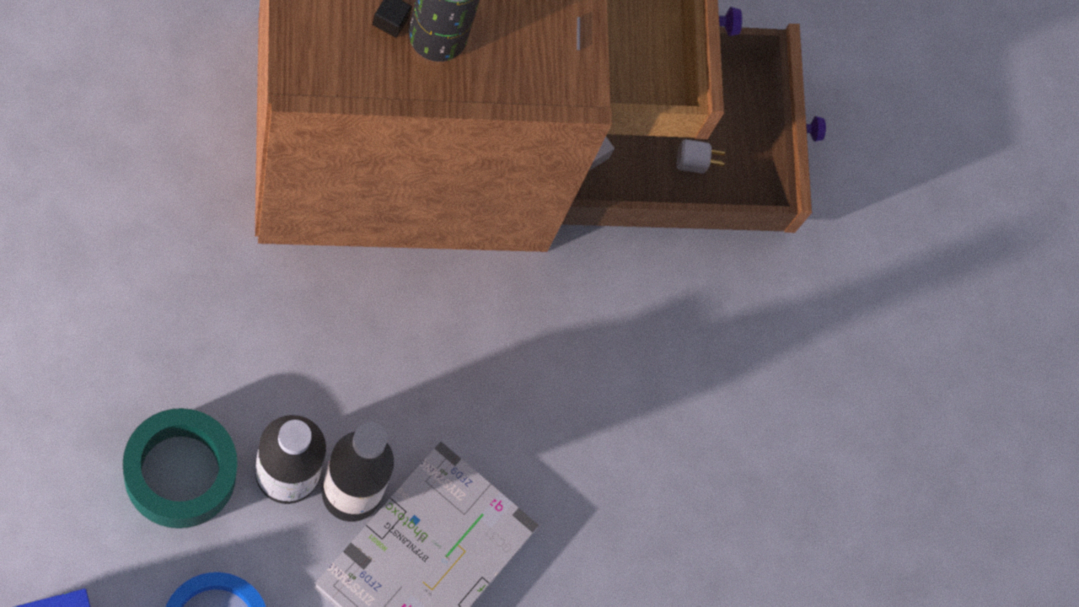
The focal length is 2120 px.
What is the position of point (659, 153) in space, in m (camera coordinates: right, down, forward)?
(0.129, -0.160, 2.268)

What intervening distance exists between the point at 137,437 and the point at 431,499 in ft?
0.965

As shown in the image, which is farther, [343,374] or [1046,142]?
[1046,142]

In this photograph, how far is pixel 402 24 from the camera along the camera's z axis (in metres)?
1.878

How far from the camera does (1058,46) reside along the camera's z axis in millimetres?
2406

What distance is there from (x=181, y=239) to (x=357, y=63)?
39.2 cm

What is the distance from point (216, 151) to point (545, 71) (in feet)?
1.518

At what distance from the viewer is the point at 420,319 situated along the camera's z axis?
2190 millimetres

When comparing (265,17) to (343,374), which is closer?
(265,17)

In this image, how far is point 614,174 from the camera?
7.391 ft

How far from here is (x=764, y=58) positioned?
2322 mm

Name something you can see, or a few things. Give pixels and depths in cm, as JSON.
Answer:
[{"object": "plug", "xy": [696, 156], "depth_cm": 224.2}, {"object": "bottle", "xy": [357, 473], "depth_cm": 196.1}]

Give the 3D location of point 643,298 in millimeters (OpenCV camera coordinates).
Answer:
(110, -6, 2237)

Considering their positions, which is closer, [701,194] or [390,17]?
[390,17]

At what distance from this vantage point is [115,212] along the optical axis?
2173 mm

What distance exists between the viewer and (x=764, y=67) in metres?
2.319

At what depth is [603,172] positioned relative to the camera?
225.2 cm

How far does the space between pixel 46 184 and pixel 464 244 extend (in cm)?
43.2
